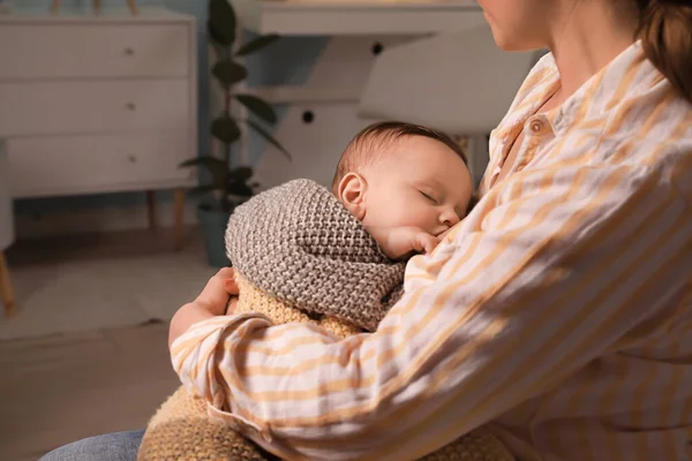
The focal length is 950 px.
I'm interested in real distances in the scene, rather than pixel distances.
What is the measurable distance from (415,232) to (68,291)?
266 cm

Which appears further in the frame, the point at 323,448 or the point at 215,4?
the point at 215,4

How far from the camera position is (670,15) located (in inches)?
28.3

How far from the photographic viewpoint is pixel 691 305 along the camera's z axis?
761mm

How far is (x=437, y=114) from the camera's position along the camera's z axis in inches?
121

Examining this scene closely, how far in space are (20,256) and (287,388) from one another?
131 inches

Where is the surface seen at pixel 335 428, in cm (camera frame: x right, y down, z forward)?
(-1, 16, 75)

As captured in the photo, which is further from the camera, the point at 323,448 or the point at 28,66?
the point at 28,66

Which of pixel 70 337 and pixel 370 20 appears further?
pixel 370 20

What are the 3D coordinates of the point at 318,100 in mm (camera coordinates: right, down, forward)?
(-122, -583, 4254)

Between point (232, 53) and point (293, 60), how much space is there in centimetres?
29

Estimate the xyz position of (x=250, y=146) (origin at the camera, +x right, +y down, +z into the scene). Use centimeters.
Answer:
(-43, -38, 430)

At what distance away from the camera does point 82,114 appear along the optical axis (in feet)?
11.9

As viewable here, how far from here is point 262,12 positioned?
11.9 feet

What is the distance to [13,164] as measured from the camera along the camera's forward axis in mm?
3553

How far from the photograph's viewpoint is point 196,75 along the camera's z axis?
3.90 meters

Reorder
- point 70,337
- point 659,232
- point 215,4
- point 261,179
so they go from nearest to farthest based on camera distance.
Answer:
point 659,232
point 70,337
point 215,4
point 261,179

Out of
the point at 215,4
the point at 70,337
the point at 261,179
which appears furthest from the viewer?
the point at 261,179

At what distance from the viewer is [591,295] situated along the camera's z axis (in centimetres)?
71

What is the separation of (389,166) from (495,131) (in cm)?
14

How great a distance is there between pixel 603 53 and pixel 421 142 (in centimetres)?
33

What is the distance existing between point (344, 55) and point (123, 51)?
105cm

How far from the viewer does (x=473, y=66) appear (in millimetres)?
3078
